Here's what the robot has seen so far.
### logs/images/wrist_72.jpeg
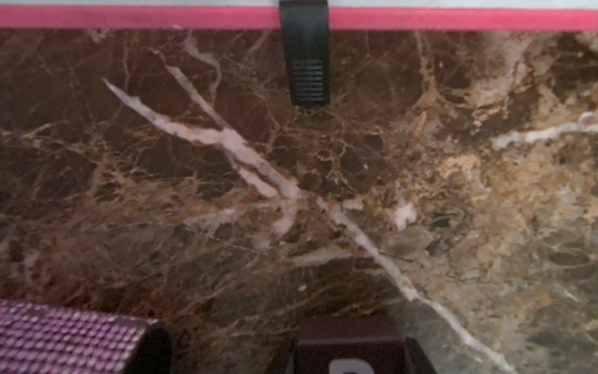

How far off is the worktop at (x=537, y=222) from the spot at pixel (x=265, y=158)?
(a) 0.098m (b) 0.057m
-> a
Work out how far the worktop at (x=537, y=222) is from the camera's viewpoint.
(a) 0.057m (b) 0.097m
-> b
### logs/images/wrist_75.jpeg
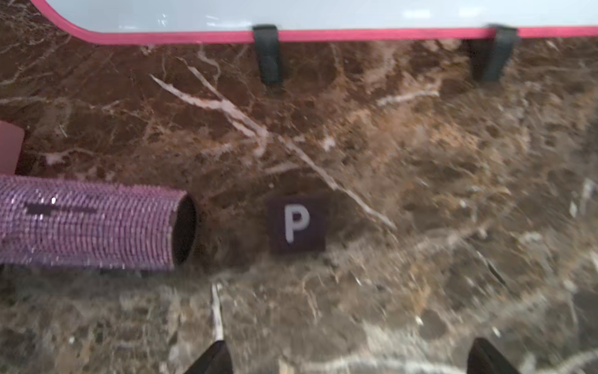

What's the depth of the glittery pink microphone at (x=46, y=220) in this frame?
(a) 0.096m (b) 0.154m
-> b
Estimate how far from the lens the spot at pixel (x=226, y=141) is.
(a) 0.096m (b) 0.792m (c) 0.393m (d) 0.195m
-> d
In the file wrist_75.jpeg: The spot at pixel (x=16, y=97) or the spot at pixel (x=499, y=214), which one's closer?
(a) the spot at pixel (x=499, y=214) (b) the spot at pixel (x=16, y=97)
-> a
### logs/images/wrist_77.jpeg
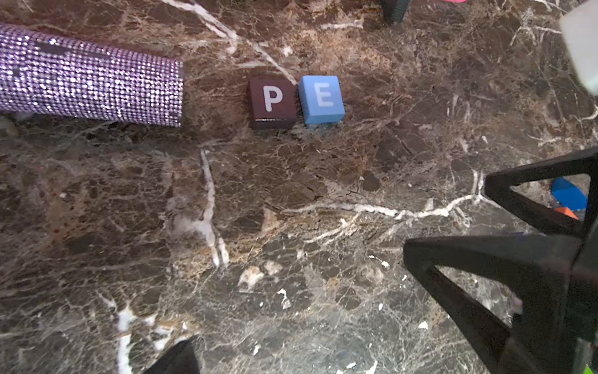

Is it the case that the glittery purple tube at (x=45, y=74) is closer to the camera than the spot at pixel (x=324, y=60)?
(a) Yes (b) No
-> a
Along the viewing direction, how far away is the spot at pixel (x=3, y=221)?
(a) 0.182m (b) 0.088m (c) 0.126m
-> a
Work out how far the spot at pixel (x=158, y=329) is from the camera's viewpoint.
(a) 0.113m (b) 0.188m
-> b
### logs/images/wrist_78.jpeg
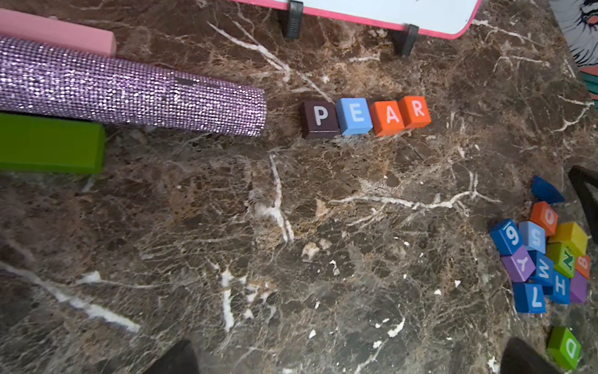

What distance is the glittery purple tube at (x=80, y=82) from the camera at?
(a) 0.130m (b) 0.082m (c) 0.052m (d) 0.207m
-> d
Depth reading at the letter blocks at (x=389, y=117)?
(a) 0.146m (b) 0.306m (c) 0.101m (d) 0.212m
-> b
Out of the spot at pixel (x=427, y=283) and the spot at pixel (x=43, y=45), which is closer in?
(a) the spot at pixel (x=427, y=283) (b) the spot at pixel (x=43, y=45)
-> b
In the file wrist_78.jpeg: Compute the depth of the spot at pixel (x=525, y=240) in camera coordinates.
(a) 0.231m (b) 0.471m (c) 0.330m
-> c
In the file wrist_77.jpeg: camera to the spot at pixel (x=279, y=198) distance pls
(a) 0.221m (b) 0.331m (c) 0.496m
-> a
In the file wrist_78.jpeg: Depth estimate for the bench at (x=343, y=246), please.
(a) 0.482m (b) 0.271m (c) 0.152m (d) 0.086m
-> b
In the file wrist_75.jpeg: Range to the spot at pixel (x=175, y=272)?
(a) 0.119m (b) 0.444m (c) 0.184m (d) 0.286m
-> c
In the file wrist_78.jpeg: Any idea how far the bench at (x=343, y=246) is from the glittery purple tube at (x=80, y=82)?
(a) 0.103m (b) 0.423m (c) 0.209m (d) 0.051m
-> c
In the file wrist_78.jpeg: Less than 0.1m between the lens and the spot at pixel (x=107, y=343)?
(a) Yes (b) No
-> b
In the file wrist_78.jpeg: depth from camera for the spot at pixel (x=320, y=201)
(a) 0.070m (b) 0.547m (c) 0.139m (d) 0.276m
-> d
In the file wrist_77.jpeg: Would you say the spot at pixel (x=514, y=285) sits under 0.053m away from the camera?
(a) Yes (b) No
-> b
